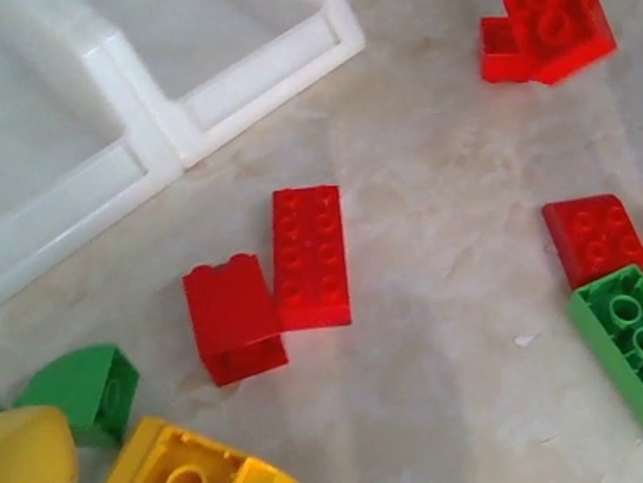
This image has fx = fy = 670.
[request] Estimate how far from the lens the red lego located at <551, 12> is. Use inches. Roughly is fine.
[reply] ~10 in
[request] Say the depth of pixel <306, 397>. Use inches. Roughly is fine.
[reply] ~11 in
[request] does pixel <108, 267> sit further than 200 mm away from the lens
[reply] Yes
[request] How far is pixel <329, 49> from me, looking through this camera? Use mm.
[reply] ~347 mm
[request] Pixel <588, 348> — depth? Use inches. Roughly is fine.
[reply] ~11 in
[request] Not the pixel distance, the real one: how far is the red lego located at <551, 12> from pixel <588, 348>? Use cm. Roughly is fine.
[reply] ~14 cm
